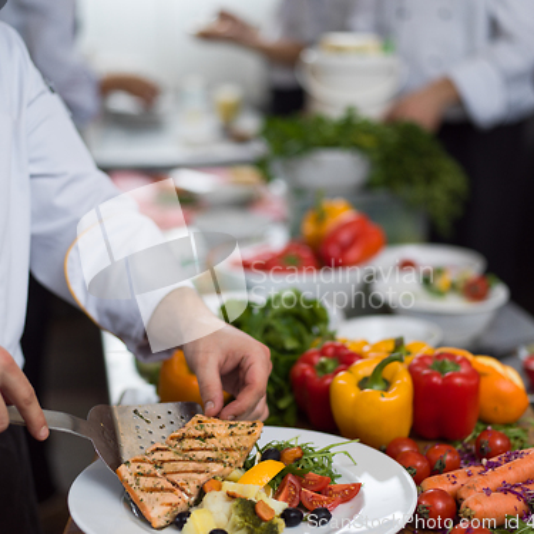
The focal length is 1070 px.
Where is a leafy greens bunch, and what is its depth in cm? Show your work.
Location: (386, 154)
Edge pixels: (268, 118), (467, 190)
Apparent span = √((467 - 268)² + (190 - 118)²) = 212 px
True span ≈ 40.4 cm
Distance = focal length · true span / apparent span = 1070 · 40.4 / 212 = 203.9 cm
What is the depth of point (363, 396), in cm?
123.4
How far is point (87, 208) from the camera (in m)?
1.276
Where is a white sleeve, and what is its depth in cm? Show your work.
Location: (64, 211)
Edge pixels: (22, 46), (138, 356)
Apparent span = √((138 - 22)² + (356 - 46)²) = 331 px
True span ≈ 39.7 cm
Distance = focal length · true span / apparent span = 1070 · 39.7 / 331 = 128.3 cm
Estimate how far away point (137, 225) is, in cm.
123.1
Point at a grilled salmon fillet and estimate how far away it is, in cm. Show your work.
Location: (185, 466)
Edge pixels: (133, 499), (259, 422)
Apparent span = √((259 - 133)² + (499 - 422)²) = 148 px
True span ≈ 14.9 cm
Distance = focal length · true span / apparent span = 1070 · 14.9 / 148 = 107.7 cm
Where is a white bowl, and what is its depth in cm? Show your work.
Location: (449, 312)
Edge pixels: (375, 289), (493, 318)
Apparent span = √((493 - 375)² + (318 - 289)²) = 122 px
True span ≈ 18.4 cm
Distance = focal length · true span / apparent span = 1070 · 18.4 / 122 = 161.4 cm
